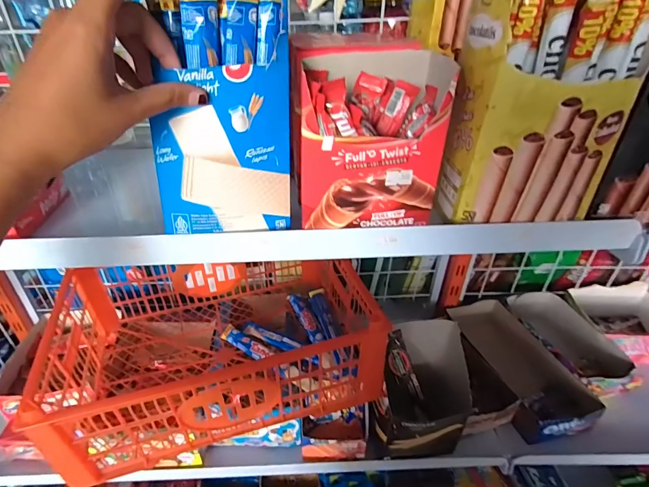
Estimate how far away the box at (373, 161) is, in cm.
31.7
